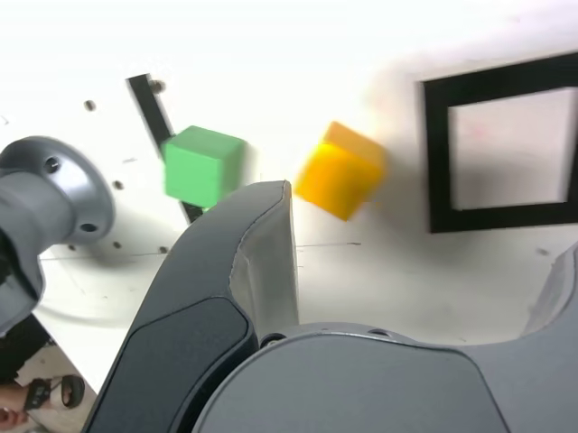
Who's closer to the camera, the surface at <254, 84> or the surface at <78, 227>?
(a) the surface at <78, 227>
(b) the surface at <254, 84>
(b)
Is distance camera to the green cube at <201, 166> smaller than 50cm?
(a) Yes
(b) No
(a)
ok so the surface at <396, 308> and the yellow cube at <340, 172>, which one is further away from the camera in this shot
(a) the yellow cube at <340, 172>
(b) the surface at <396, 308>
(b)
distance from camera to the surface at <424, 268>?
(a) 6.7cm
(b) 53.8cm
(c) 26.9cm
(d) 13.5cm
(c)
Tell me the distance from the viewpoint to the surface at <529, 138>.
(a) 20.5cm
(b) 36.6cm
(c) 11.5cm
(a)
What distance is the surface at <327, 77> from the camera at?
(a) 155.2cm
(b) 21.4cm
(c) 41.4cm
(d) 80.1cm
(b)
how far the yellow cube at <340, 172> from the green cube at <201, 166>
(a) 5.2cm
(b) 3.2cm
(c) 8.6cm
(c)
